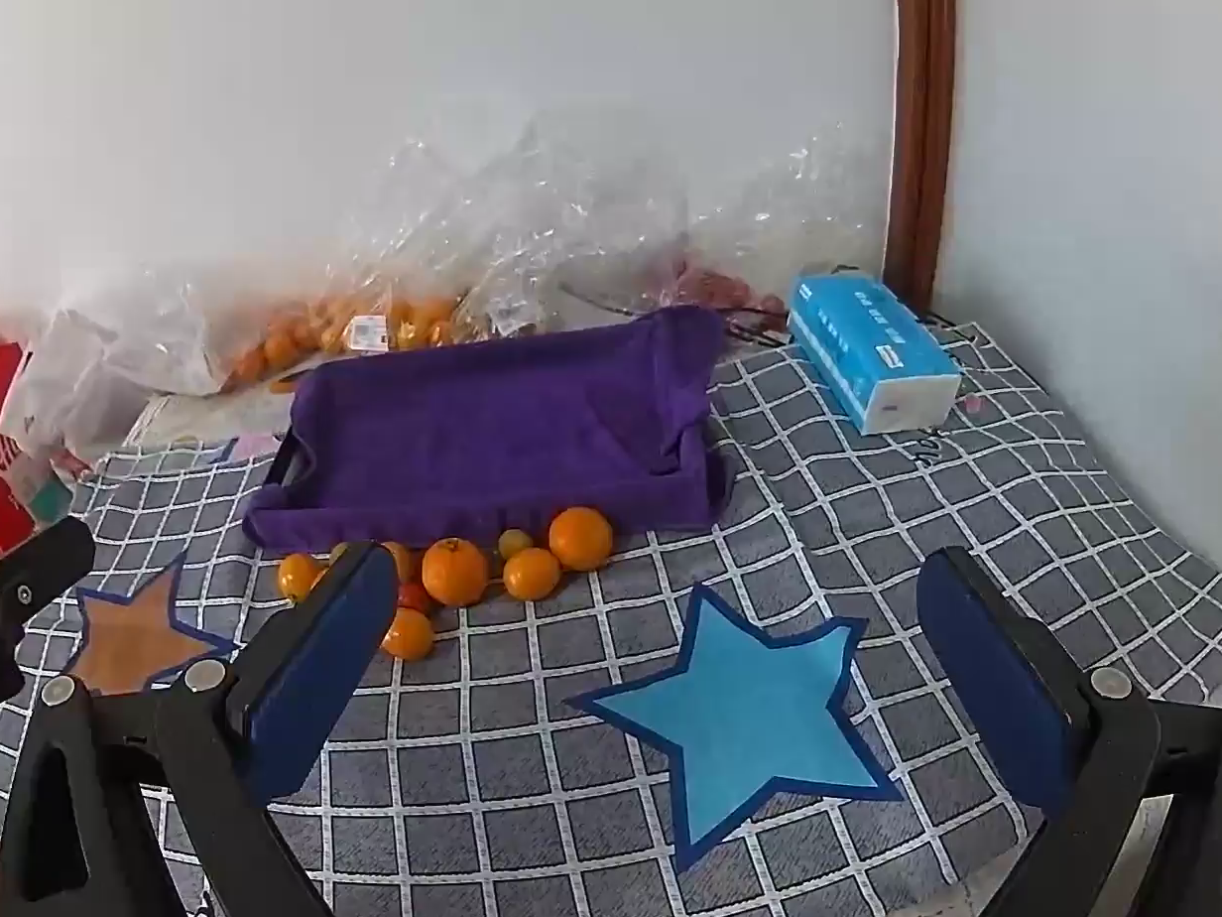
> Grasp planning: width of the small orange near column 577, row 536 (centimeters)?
3.9 cm.
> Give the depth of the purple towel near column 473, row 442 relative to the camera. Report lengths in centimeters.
47.0 cm.
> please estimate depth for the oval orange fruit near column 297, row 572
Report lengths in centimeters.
33.2 cm.
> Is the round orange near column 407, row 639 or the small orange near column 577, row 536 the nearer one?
The round orange.
